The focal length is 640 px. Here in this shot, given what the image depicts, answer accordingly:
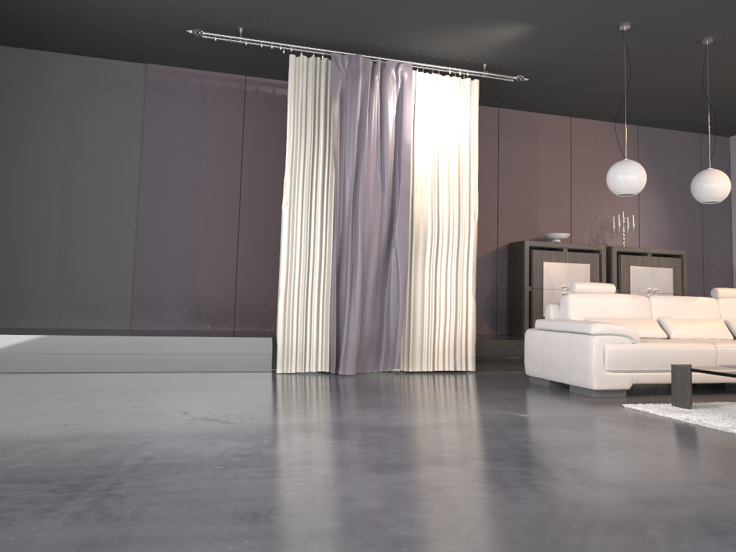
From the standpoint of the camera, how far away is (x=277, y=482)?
221 centimetres

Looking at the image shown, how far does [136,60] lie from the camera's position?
6.43 metres

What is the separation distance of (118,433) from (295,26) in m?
3.84

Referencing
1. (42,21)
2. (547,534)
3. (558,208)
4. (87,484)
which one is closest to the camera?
(547,534)

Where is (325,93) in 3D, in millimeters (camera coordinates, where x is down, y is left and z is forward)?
(-1383, 384, 5813)

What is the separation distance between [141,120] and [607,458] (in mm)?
5464

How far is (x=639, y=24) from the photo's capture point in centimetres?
531

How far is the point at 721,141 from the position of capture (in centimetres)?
859

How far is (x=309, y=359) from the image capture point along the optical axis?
557cm

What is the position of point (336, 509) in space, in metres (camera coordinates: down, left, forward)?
(0.81, 0.10, 1.93)

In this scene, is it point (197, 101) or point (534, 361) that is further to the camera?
point (197, 101)

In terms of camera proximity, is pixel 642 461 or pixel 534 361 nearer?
pixel 642 461

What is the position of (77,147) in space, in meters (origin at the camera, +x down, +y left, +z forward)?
(-0.95, 2.85, 6.26)

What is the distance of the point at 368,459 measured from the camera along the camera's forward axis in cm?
257

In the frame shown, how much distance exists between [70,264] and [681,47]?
19.8 ft

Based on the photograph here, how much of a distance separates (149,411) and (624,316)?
3.86 m

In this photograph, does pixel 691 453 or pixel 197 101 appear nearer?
pixel 691 453

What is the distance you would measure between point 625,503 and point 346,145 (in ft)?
13.5

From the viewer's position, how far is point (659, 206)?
8.21 metres

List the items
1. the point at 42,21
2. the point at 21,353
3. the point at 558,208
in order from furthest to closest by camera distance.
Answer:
the point at 558,208
the point at 42,21
the point at 21,353

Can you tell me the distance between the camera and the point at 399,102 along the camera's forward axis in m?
5.90

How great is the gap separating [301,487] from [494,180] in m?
5.87

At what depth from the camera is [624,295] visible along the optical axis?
5439 millimetres
